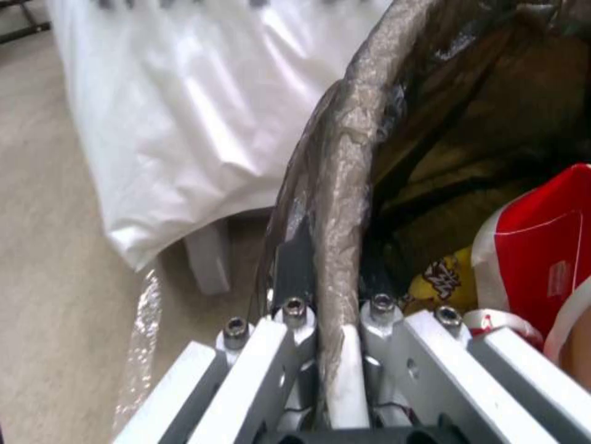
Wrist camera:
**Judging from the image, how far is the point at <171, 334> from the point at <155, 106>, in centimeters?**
They're about 35.6 cm apart.

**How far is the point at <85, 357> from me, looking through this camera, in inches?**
Estimated at 20.8 in.

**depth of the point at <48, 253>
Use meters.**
It's roughly 0.638 m from the lens.

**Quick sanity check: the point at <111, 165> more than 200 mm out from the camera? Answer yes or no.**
yes

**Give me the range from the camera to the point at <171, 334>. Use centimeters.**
54.9 cm.

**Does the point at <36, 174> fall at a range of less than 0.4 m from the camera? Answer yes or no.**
no

